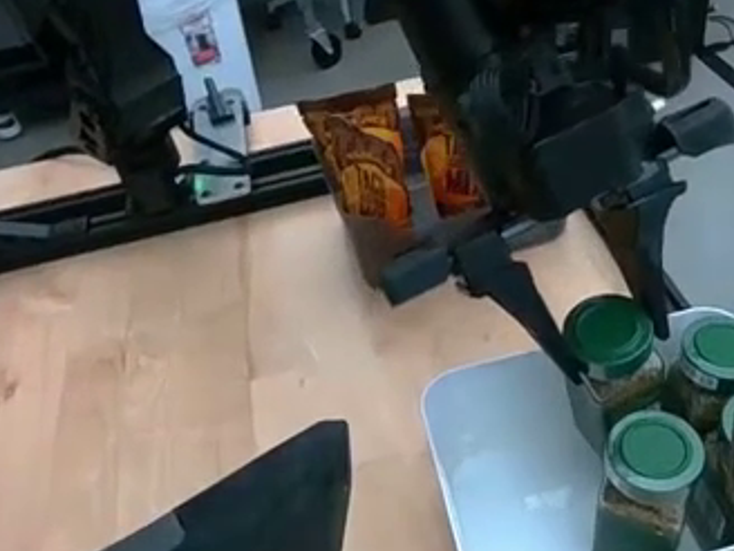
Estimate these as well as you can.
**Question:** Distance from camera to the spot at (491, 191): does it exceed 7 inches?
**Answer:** yes

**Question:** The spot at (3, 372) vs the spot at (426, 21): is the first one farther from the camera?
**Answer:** yes

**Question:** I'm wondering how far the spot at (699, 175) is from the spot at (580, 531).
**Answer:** ~71.5 inches

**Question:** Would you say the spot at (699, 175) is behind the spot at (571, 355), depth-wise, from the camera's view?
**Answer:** yes

